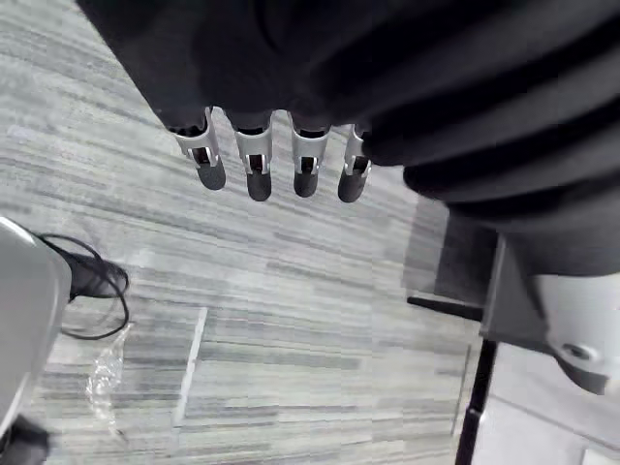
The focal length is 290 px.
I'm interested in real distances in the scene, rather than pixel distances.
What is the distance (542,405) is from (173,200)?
120.5 centimetres

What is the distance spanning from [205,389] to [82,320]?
25.5 cm

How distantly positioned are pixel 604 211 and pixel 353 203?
67.0cm

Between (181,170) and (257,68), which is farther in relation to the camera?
(181,170)

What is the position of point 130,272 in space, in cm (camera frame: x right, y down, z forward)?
(-33.1, 5.5, 51.9)

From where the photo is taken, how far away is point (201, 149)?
0.442ft

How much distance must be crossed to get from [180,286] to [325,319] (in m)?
0.337

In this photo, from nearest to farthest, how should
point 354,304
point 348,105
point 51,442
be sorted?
1. point 348,105
2. point 51,442
3. point 354,304

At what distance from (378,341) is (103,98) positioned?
2.597 ft

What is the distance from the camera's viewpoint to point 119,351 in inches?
20.34

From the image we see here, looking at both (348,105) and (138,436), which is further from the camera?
(138,436)

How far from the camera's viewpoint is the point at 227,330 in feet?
1.976

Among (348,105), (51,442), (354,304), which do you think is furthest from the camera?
(354,304)

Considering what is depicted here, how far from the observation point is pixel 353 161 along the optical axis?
0.503ft

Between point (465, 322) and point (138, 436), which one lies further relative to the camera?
point (465, 322)

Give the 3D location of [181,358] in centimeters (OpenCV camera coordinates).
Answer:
(-26.2, 22.6, 56.4)

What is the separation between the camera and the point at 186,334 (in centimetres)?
56.6

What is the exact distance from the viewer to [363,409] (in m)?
0.776

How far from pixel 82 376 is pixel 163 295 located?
0.571 feet

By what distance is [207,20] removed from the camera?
2.37 inches

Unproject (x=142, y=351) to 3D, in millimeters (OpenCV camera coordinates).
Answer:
(-318, 199, 533)

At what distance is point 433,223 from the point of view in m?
0.886

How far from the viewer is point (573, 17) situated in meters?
0.042
